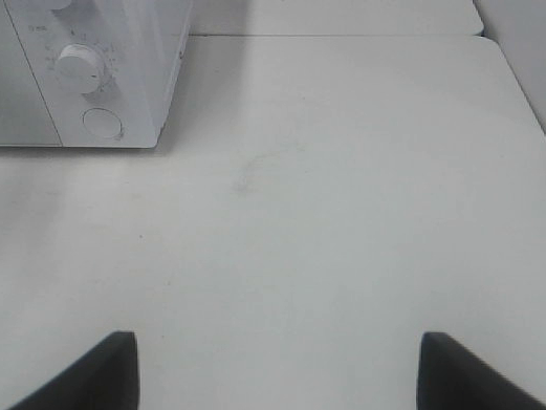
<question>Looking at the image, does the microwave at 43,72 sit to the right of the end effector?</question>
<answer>no</answer>
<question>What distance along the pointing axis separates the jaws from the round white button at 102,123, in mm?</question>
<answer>400 mm</answer>
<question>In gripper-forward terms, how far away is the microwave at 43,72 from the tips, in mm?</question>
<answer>376 mm</answer>
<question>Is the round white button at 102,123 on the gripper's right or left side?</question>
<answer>left</answer>
